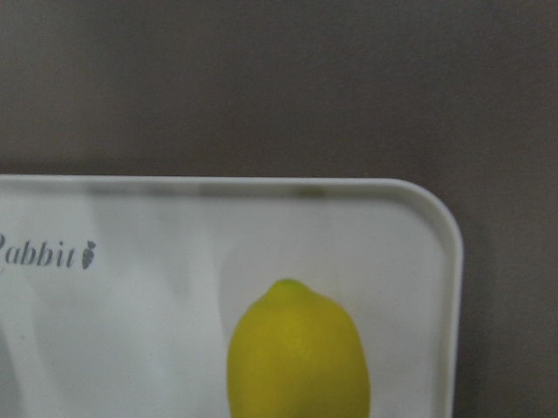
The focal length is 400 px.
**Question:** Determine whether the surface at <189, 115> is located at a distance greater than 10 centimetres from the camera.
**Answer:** Yes.

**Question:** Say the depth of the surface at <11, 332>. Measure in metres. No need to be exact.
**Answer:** About 0.25 metres.

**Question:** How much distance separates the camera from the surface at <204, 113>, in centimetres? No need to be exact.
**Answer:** About 21 centimetres.

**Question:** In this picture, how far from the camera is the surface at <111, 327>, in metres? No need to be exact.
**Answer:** About 0.23 metres.

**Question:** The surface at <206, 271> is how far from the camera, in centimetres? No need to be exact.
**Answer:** About 22 centimetres.

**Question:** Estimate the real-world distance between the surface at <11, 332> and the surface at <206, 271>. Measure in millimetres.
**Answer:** About 135 millimetres.

